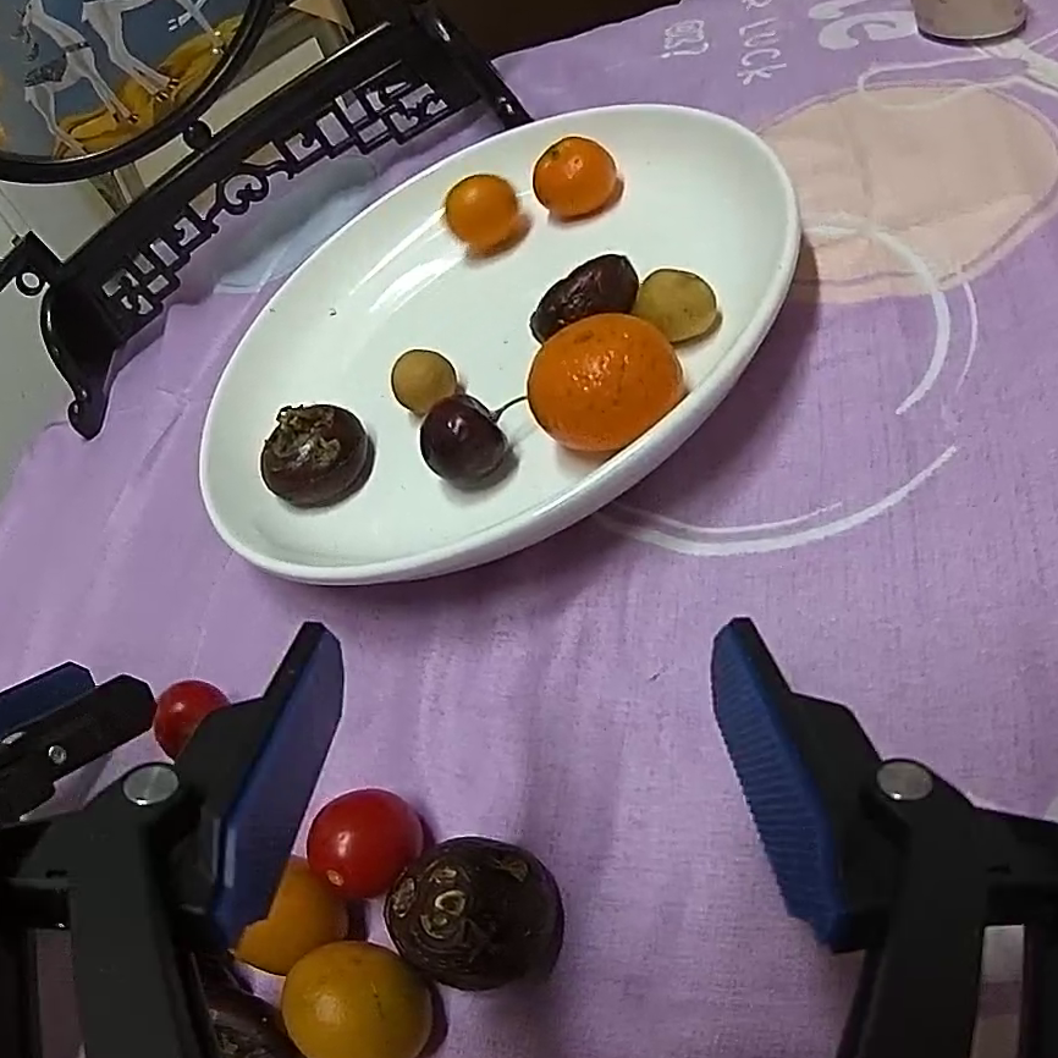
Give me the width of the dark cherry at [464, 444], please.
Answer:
around 3 centimetres
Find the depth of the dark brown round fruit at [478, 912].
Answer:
around 15 centimetres
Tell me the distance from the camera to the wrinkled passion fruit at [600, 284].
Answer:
around 24 centimetres
